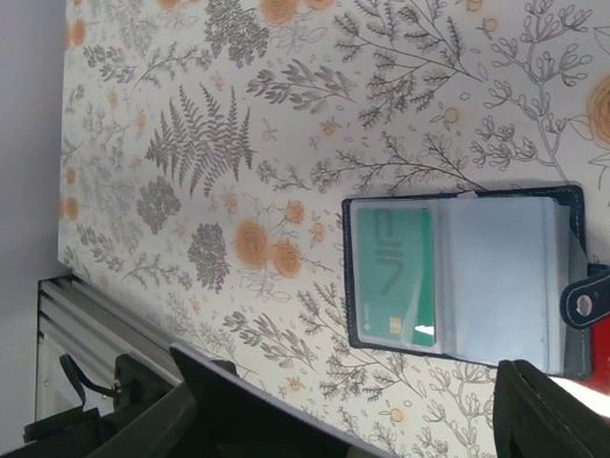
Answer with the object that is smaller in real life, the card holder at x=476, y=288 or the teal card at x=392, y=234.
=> The teal card.
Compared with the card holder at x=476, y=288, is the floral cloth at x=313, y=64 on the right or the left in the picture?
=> Left.
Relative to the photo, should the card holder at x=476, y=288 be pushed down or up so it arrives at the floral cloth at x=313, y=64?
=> Up.
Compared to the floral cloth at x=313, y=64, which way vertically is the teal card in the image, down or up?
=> Down.
